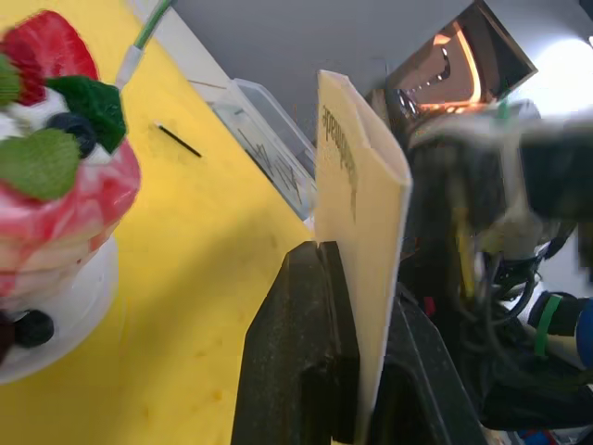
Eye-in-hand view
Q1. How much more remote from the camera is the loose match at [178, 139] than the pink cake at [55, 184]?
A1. About 217 millimeters.

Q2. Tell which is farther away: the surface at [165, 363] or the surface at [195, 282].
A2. The surface at [195, 282].

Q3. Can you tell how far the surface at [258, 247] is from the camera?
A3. About 317 millimeters.

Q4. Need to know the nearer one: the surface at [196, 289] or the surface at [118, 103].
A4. The surface at [118, 103].

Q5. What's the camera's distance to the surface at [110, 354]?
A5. About 162 millimeters.

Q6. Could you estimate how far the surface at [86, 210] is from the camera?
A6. About 118 millimeters.

